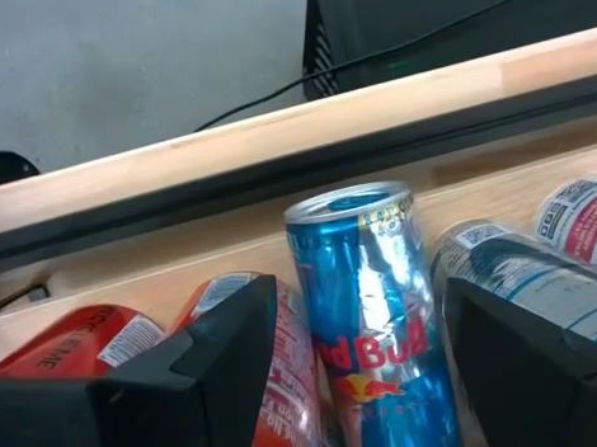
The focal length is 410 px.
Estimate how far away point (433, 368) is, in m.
0.16
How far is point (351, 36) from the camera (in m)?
0.54
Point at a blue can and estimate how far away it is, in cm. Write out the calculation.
Pixel: (372, 306)
Opposite edges: (313, 336), (434, 309)
Span in pixels = sqrt((434 - 313)^2 + (336 - 309)^2) = 124 px
Actual span ≈ 4.9 cm
Depth = focal length * actual span / span in pixels = 410 * 4.9 / 124 = 16.2 cm
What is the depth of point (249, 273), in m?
0.19
